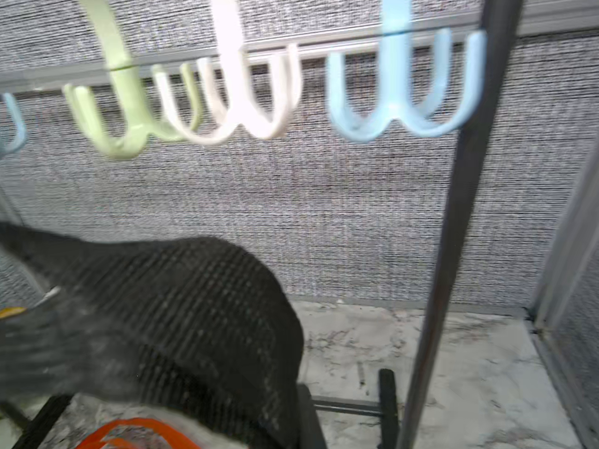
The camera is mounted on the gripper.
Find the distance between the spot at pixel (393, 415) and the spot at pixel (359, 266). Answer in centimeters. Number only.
27.0

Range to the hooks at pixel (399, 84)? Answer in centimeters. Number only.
14.7

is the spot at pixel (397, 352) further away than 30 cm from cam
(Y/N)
Y.

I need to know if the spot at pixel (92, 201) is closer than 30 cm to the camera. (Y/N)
N.

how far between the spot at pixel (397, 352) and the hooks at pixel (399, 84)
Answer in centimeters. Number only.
52.9

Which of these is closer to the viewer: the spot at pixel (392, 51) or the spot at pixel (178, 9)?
spot at pixel (392, 51)

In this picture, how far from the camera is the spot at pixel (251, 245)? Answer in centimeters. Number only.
68.4

